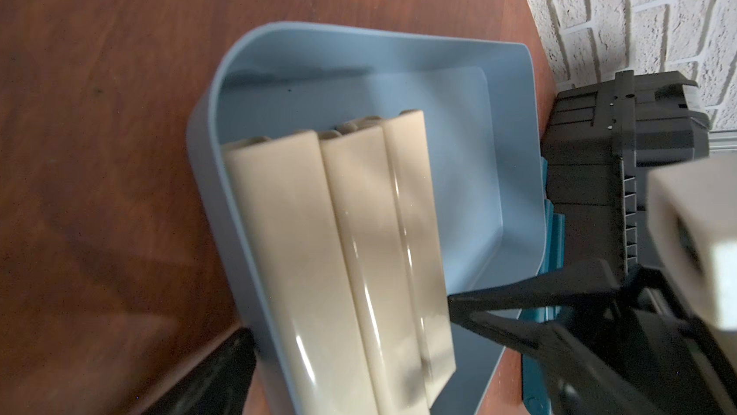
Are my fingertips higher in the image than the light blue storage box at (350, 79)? No.
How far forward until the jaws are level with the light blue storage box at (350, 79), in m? 0.085m from the fingertips.
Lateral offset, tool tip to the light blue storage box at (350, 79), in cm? About 2.6cm left, I think.
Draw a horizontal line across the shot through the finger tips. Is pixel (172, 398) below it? Yes.
